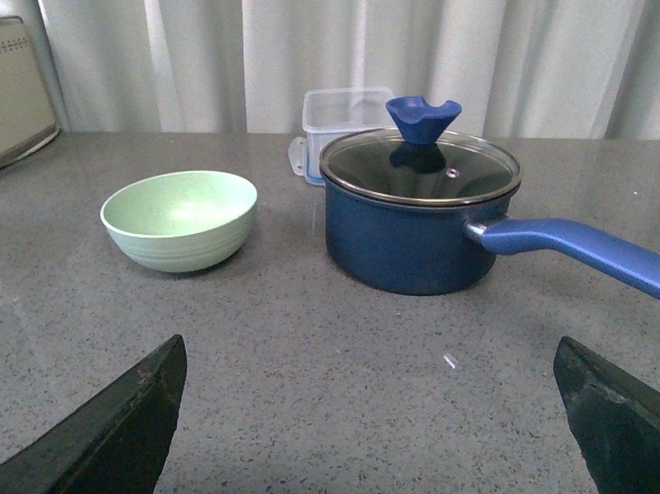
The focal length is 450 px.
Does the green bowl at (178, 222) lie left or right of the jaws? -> The green bowl at (178, 222)? left.
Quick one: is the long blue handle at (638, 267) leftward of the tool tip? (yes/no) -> No
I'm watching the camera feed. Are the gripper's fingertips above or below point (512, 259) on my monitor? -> The gripper's fingertips appear below point (512, 259) in the 2D image.
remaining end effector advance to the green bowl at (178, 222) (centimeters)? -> About 32.7 centimeters, forward only.
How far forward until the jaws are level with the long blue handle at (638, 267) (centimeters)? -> 12.8 centimeters or so.
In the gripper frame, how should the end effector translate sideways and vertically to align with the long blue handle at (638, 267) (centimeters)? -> Shift 16.1 centimeters to the right and 6.0 centimeters down.
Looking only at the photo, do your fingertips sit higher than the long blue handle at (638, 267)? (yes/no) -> No.
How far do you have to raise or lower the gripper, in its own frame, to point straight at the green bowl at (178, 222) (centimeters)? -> In the tool frame, the vertical correction needed to align with the green bowl at (178, 222) is 13.5 centimeters down.
